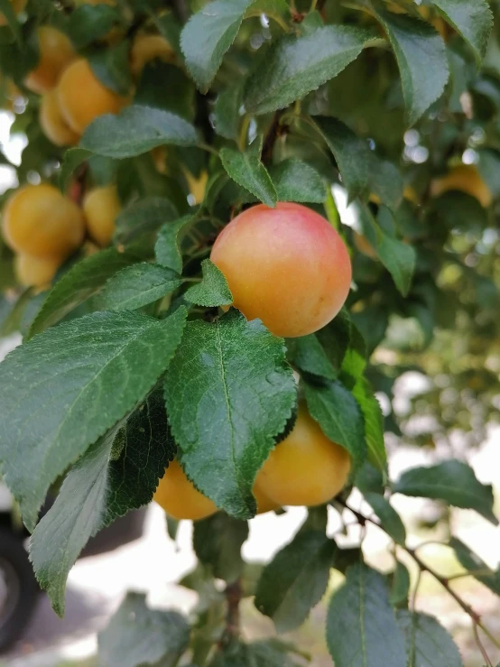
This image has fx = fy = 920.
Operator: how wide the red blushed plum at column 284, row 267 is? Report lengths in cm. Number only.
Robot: 3.2
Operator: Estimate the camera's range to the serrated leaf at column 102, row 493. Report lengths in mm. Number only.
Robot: 194
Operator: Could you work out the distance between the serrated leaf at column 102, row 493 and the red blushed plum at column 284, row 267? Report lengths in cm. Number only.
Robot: 6.3
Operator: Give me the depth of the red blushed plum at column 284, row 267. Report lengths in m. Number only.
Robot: 0.207
